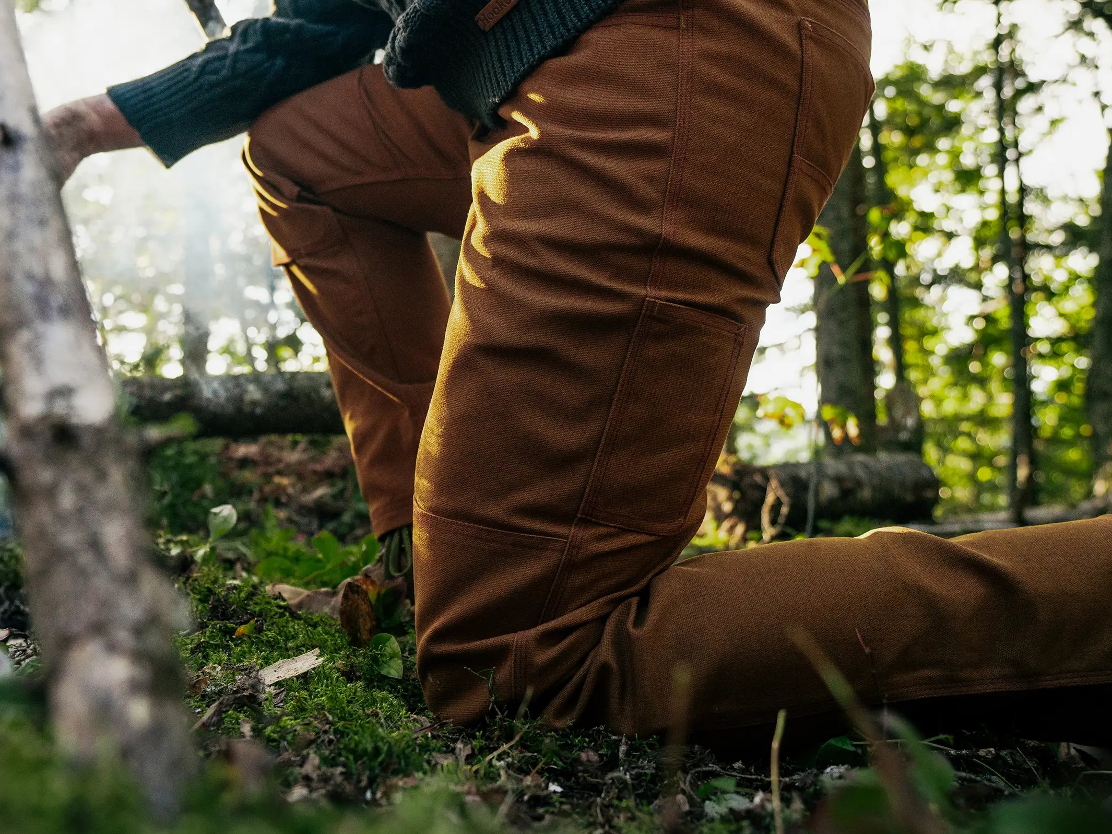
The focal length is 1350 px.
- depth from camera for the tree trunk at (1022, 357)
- 3.88 m
